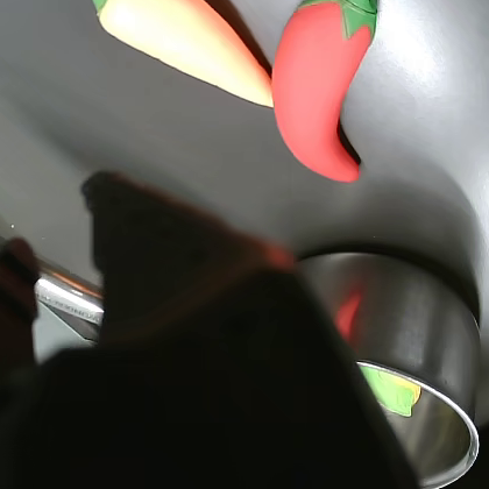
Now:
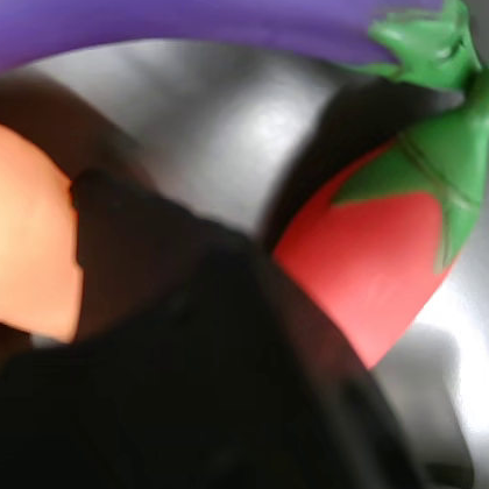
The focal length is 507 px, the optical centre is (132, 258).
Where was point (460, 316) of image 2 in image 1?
[418, 95]
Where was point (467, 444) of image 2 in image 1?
[462, 238]
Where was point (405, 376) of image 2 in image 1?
[393, 138]
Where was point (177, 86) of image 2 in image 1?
out of view
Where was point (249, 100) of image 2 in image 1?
out of view
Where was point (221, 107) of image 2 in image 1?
out of view
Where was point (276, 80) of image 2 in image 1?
out of view
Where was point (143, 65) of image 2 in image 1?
out of view
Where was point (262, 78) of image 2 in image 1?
out of view
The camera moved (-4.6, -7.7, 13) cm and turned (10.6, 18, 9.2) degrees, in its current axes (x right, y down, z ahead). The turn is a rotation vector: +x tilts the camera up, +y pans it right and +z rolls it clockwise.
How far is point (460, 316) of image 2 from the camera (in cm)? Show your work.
Same point in image 1: (418, 95)
Lens distortion: too large to triangulate
Depth by eye ≈ 13.5 cm
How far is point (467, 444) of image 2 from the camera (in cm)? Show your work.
Same point in image 1: (462, 238)
Lens distortion: too large to triangulate
Depth by eye ≈ 18.4 cm
